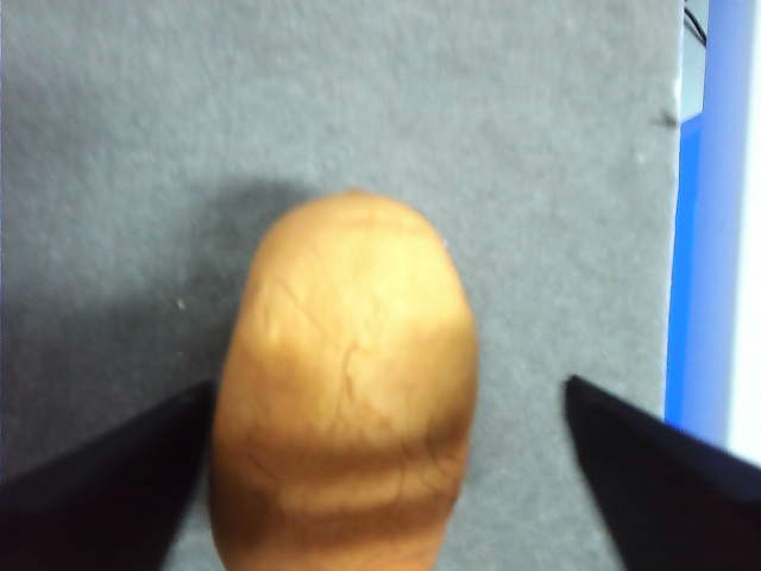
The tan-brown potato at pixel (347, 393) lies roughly 38 mm from the fingertips.
